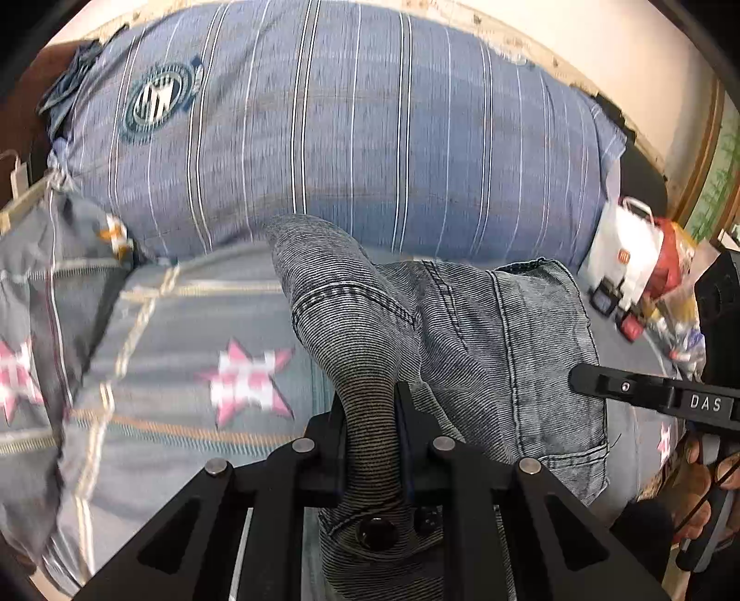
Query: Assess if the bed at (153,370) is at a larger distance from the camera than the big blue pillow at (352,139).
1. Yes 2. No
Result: 2
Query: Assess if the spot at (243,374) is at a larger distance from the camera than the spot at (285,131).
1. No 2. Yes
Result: 1
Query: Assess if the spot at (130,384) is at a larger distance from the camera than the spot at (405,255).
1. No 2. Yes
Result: 1
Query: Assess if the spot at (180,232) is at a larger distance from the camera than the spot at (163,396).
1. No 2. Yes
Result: 2
